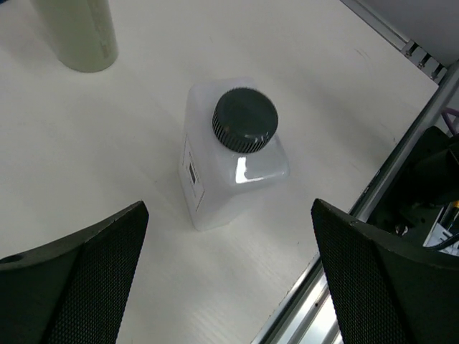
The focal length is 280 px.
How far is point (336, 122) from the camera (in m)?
0.39
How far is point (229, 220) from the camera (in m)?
0.29
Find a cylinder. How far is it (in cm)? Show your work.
Location: (79, 24)
Edge pixels: (52, 38), (113, 26)
Apparent size = √((113 - 52)² + (38 - 26)²) = 62 px
Physical size ≈ 6.3 cm
Distance = focal length × physical size / apparent size = 280 × 6.3 / 62 = 28.5 cm
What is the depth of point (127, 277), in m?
0.12
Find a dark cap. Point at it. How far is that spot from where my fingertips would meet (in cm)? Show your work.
Where the fingertips would meet: at (228, 207), depth ≈ 14.9 cm
Dark cap: at (244, 121), depth ≈ 15.3 cm
Ahead = object depth - fingertip depth = 15.3 - 14.9 = 0.4 cm
Right of the fingertips ≈ 0.9 cm
Down from the fingertips ≈ -4.6 cm
Straight-line distance = √(ahead² + right² + down²) = √(0.4² + 0.9² + (-4.6)²) = 4.7 cm
